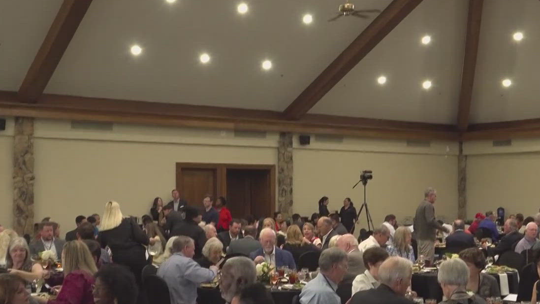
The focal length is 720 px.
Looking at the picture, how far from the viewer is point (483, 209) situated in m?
18.8

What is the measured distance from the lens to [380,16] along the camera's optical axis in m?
13.4

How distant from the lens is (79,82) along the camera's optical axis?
42.3 feet

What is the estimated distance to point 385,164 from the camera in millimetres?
17747

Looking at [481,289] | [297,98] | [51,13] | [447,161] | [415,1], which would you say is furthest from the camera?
[447,161]

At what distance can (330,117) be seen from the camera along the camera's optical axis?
16.6 m

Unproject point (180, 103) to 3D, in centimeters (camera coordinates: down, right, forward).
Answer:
(-95, -176, 1447)

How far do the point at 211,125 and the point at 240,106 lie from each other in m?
0.76

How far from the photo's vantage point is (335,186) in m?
16.9

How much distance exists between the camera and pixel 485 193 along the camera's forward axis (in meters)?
18.7

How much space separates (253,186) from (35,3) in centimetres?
702

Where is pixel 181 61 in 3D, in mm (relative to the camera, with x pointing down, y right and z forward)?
(-1591, -1568, 13007)

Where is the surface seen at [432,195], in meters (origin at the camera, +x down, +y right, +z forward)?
(0.66, 2.45, 10.81)

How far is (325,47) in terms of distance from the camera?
13883mm

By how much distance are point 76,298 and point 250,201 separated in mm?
11621

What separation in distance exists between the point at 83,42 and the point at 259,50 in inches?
125

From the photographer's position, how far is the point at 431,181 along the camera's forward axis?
730 inches

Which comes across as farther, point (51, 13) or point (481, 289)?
point (51, 13)

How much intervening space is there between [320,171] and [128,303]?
12.8m

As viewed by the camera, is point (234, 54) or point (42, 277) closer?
point (42, 277)

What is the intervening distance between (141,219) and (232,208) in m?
2.68

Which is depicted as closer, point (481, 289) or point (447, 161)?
point (481, 289)

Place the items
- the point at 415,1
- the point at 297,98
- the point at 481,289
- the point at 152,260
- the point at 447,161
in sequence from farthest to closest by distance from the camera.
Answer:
1. the point at 447,161
2. the point at 297,98
3. the point at 415,1
4. the point at 152,260
5. the point at 481,289
